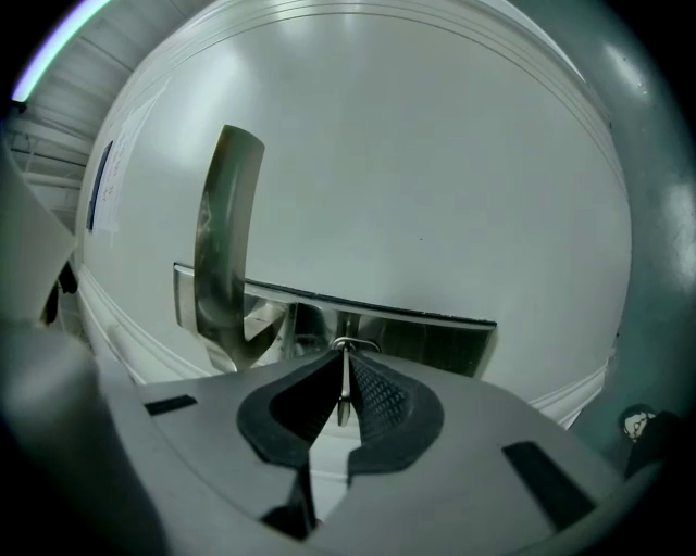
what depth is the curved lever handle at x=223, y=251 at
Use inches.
Around 3.1 inches.
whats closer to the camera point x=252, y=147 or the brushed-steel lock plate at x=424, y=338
It's point x=252, y=147.
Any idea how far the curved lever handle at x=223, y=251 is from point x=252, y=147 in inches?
Around 2.6 inches, point to point.
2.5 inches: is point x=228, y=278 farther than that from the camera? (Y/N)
Y.
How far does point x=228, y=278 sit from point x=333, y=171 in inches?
approx 4.2 inches
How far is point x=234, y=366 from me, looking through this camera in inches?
Looks like 3.6 inches.
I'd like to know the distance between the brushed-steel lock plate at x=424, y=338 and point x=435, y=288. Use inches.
The distance is about 1.7 inches.
